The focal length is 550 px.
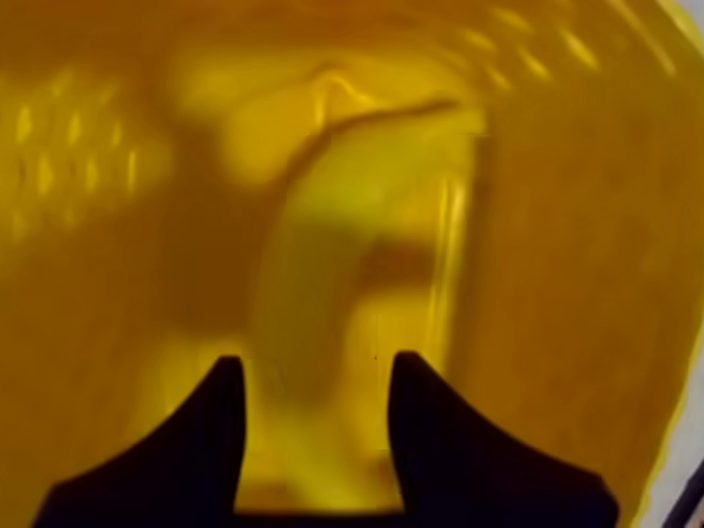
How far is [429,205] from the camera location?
0.190 meters

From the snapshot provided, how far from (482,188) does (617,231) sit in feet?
0.206

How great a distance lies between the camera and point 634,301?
8.25 inches

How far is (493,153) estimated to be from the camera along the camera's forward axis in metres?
0.193

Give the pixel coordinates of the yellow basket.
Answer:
(48, 281)

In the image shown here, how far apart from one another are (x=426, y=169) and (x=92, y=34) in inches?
5.42

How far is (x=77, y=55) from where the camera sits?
0.591 ft

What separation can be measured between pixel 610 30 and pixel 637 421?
177 mm

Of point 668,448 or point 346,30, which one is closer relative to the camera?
point 346,30

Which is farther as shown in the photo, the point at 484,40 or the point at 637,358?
the point at 637,358

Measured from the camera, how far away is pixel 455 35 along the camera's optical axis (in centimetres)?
18.4

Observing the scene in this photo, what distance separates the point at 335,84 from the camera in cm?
18.2

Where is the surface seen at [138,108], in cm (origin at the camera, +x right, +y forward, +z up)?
(-7.8, 18.5, 5.8)

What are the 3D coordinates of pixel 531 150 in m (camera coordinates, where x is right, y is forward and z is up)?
(0.069, 0.197, 0.043)

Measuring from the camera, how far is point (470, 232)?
19.4 cm

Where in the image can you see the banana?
(357,253)

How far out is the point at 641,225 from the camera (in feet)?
0.668

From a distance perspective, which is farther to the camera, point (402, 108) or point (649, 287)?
point (649, 287)
